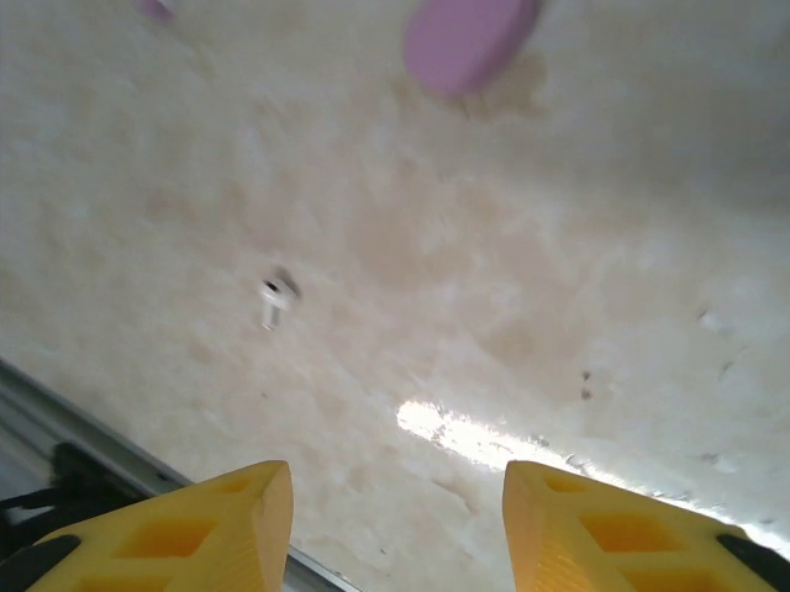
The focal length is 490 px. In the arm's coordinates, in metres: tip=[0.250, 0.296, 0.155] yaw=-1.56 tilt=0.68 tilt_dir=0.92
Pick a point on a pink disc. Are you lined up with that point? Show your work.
Pink disc: pixel (459, 42)
Going straight down, the gripper lands at: (568, 367)
Error right in the image ≈ -0.038 m
Error up in the image ≈ 0.134 m
Image right, in the arm's axes = (cos(yaw), sin(yaw)) = (cos(-1.56), sin(-1.56)) = (0.011, -1.000)
Image up, in the arm's axes = (-sin(yaw), cos(yaw)) = (1.000, 0.011)
Move = error right * image right + error up * image up = -0.038 * (0.011, -1.000) + 0.134 * (1.000, 0.011) = (0.134, 0.039) m
New position = tip + move = (0.250, 0.296) + (0.134, 0.039) = (0.384, 0.335) m
Distance to move = sqrt(0.134^2 + 0.039^2) = 0.140 m
Lined up (within 0.02 m)? 0.140 >= 0.02, so no
